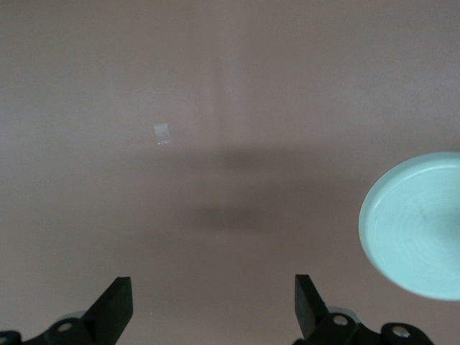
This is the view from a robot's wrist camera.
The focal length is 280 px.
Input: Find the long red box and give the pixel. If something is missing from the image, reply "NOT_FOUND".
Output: NOT_FOUND
